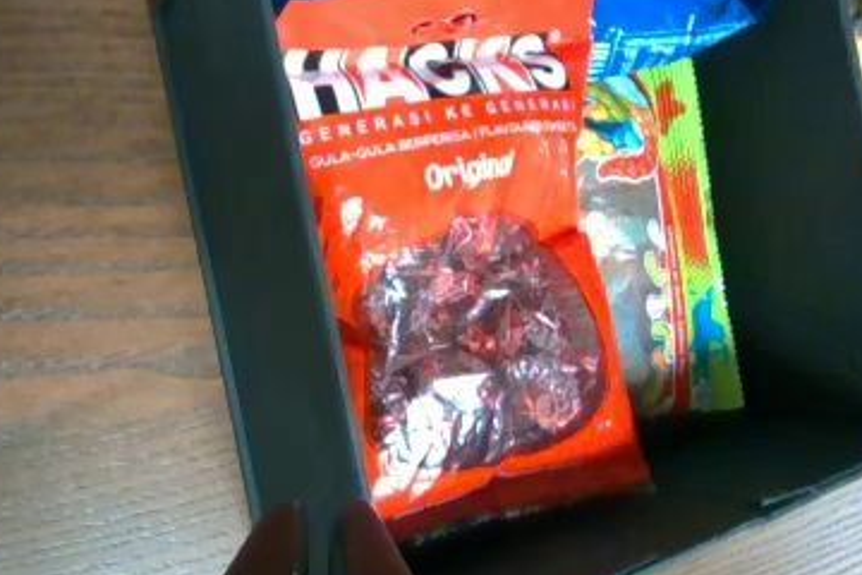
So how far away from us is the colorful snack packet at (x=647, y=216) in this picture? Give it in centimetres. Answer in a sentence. It's 26.5 cm away.
